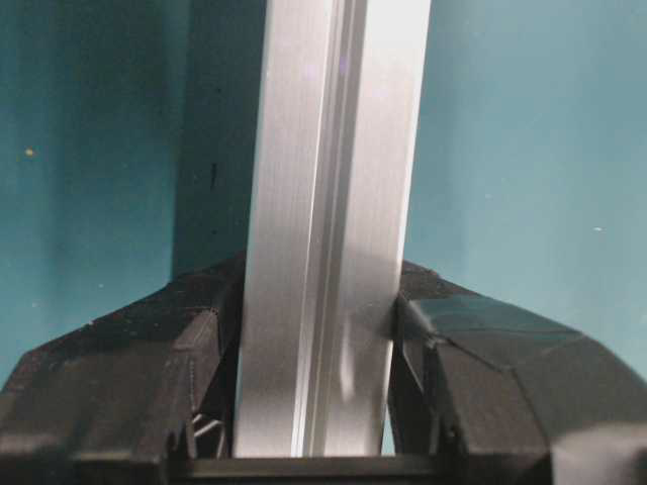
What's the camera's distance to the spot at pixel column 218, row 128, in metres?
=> Estimated at 0.172 metres.
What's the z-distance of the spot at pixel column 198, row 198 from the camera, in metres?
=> The camera is 0.174 metres from the spot at pixel column 198, row 198.
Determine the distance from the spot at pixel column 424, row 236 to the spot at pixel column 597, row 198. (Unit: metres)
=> 0.052 metres or so.
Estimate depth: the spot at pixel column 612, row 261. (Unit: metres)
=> I'd say 0.190 metres.
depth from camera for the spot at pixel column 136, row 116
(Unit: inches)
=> Somewhere near 6.7 inches.
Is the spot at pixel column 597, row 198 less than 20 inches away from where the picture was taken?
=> Yes
